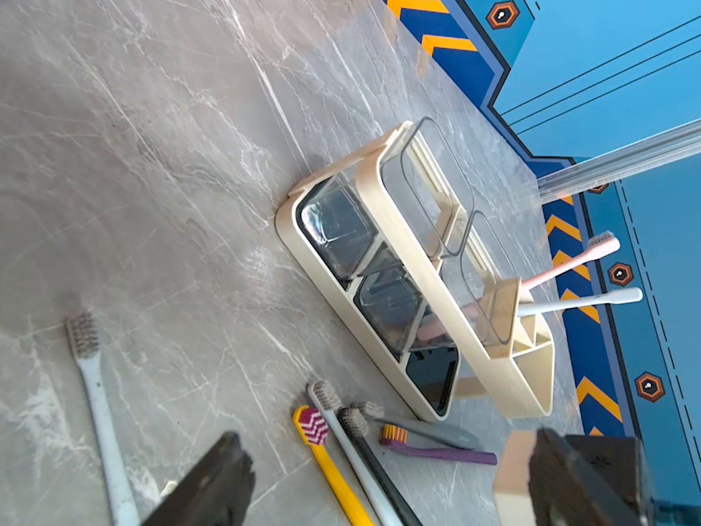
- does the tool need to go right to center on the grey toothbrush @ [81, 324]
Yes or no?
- no
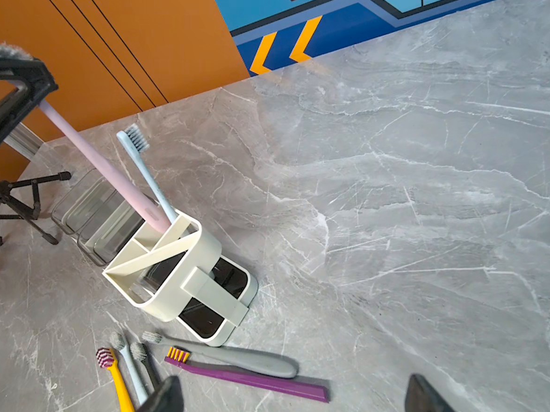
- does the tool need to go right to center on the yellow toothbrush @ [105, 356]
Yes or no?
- no
